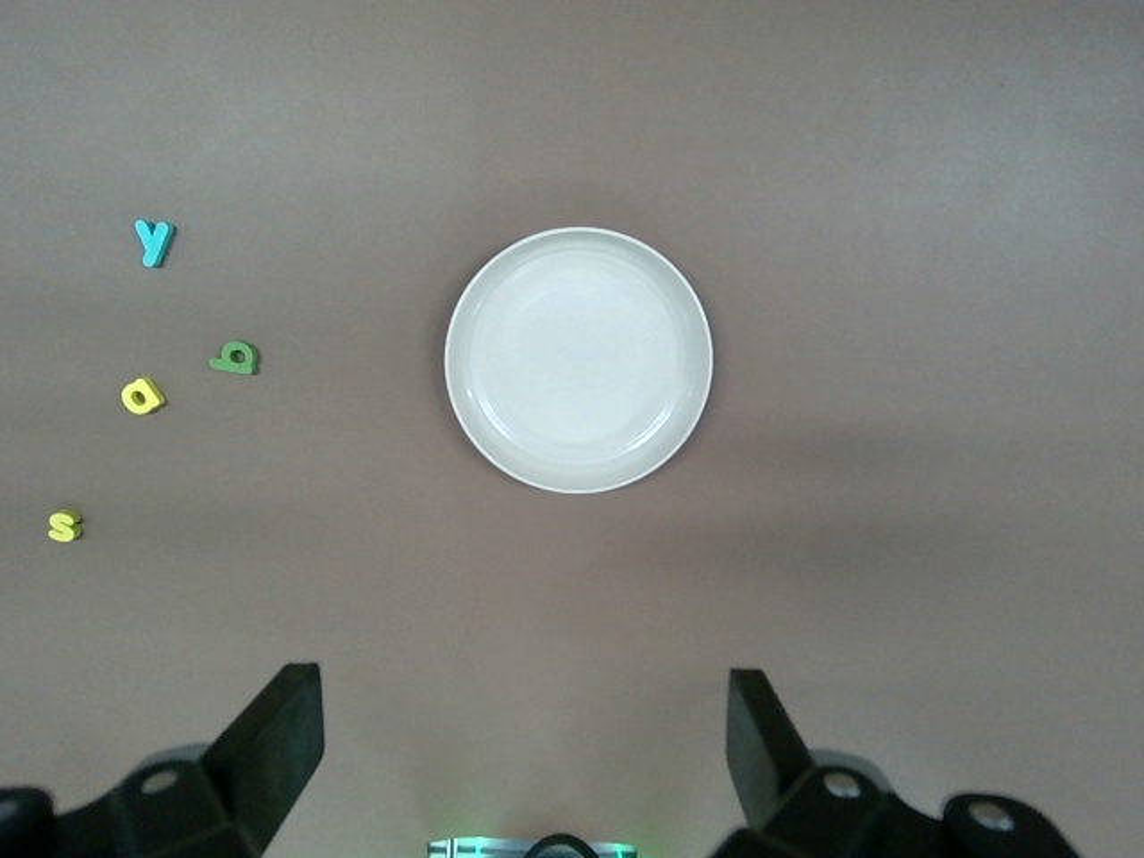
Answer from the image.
The depth of the beige plate is 0.529 m.
To fit around the beige plate, the fingers should spread 0.200 m.
The distance of the beige plate near (576, 358) from the olive-green letter near (235, 358) is about 0.263 m.
